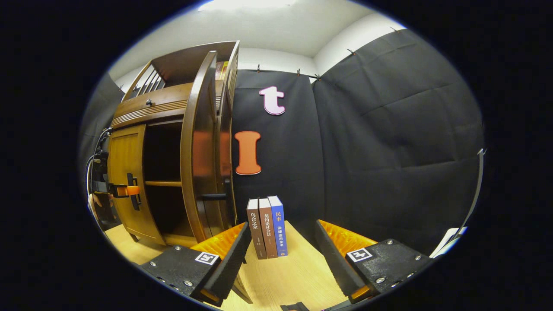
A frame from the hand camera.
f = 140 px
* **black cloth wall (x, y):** column 389, row 142
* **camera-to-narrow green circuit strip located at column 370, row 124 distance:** Not visible
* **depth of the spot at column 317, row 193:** 1002 mm
